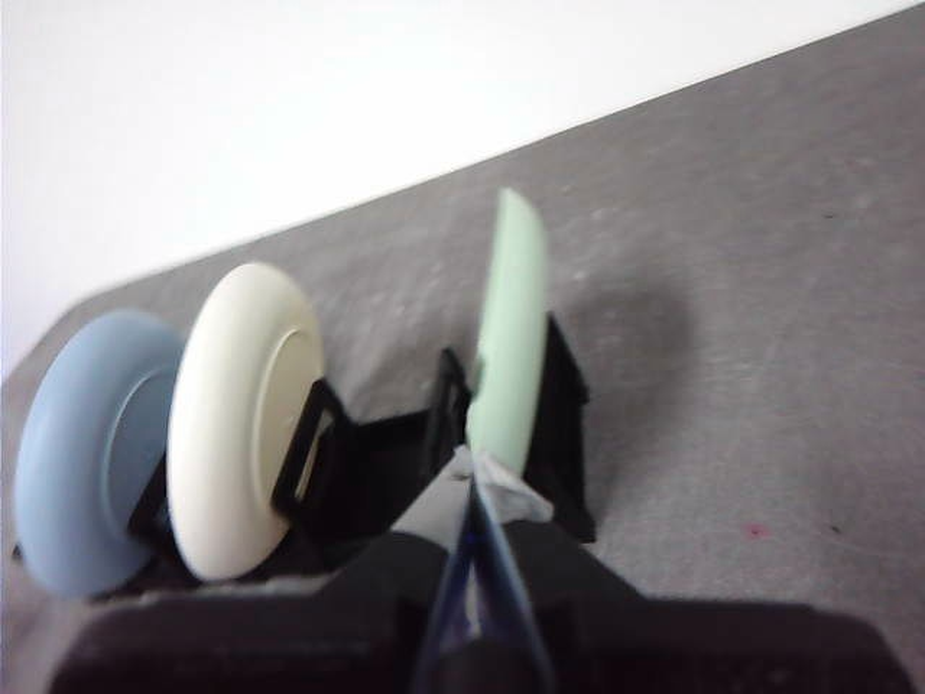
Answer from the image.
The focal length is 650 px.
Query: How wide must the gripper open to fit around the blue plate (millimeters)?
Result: 89 mm.
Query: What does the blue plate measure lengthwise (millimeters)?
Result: 178 mm.
